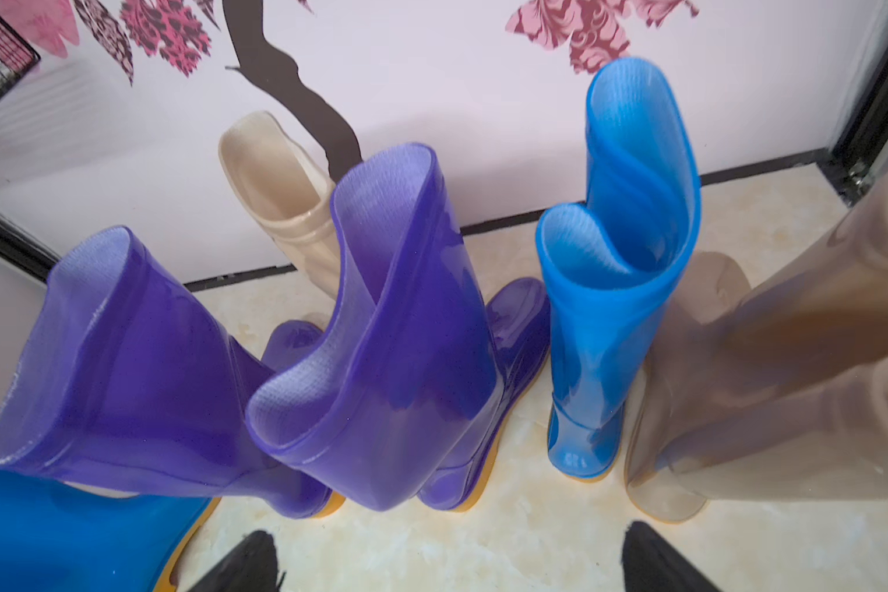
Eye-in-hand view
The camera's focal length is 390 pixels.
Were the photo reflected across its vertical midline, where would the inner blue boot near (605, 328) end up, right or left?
left
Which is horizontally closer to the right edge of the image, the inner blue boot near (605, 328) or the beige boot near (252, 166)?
the inner blue boot
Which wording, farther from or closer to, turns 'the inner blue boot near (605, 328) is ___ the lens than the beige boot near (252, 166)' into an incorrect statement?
farther from
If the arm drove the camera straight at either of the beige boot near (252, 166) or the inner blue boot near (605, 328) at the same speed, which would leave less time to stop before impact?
the inner blue boot
